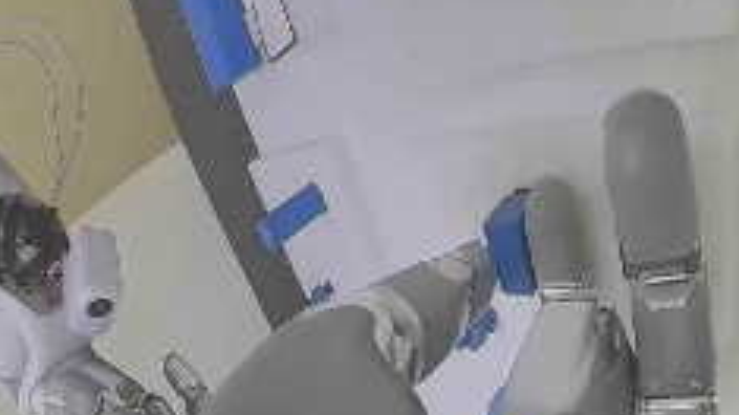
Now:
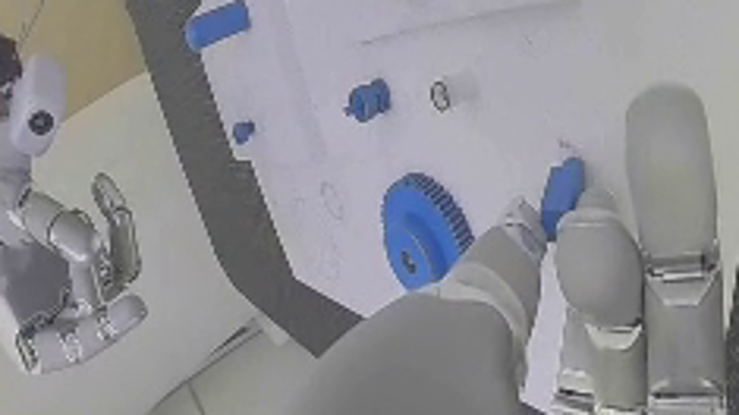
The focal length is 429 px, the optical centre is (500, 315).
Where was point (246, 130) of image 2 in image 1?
[324, 290]
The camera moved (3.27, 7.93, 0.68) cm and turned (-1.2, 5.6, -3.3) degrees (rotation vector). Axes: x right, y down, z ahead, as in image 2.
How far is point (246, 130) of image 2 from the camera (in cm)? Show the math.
In image 1: (324, 290)
Lens distortion: too large to triangulate
Depth by eye ≈ 26.6 cm
